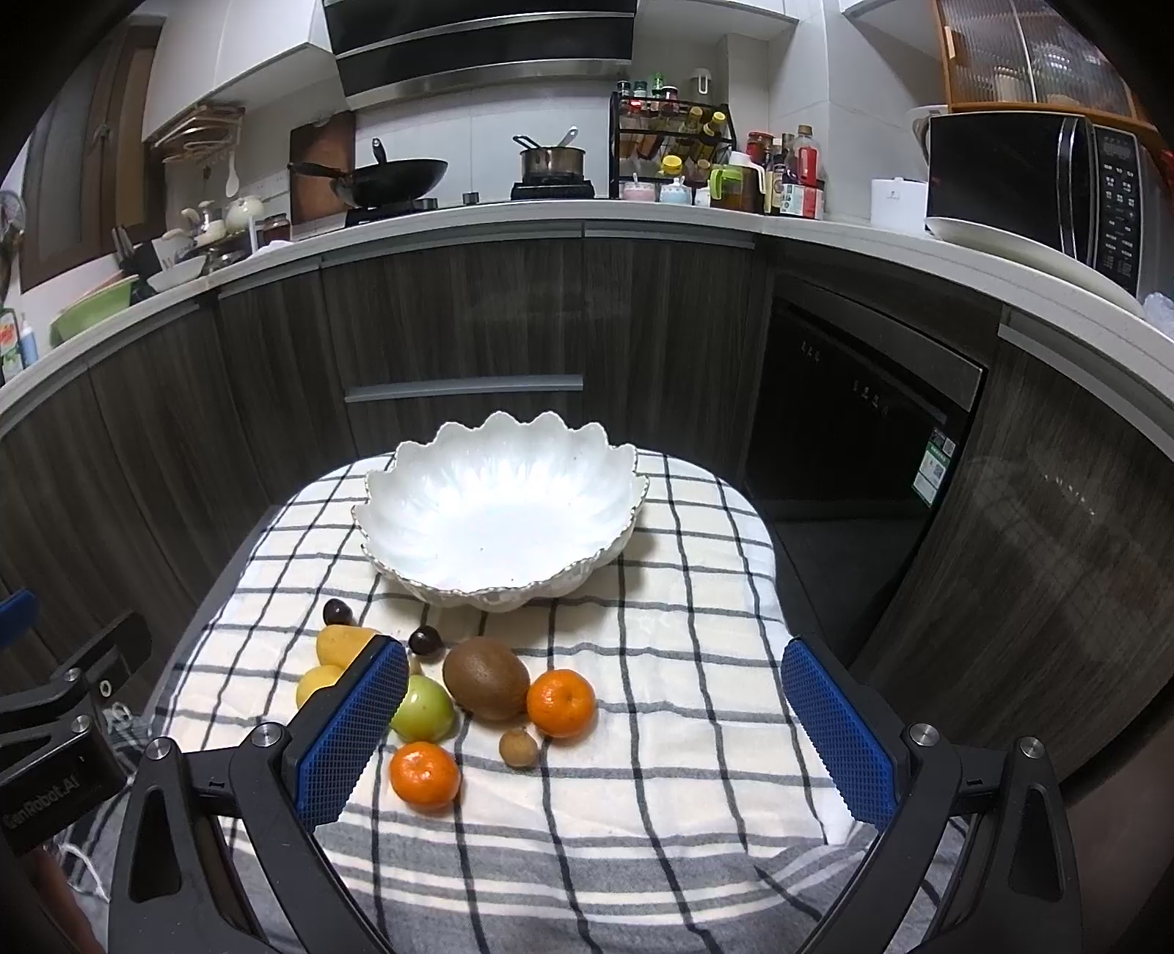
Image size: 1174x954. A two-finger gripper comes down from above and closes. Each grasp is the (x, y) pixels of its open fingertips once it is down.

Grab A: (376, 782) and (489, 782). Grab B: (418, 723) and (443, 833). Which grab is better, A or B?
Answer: A

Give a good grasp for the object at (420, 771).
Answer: [[392, 810], [467, 754]]

